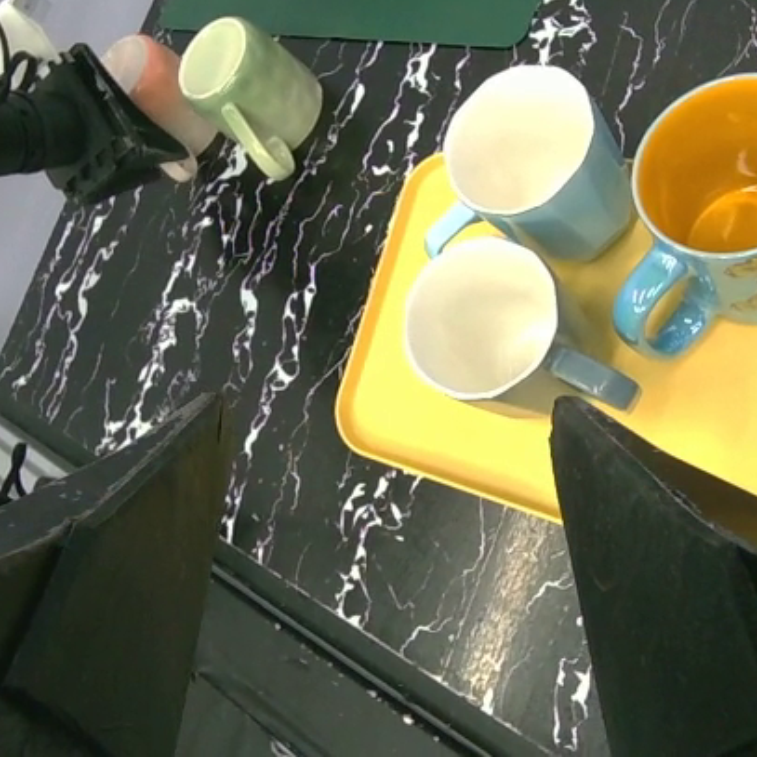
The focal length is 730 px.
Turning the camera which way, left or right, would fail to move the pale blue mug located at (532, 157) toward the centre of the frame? left
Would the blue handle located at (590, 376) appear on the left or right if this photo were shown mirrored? left
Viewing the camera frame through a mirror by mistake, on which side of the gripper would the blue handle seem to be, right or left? left
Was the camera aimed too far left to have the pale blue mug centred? yes
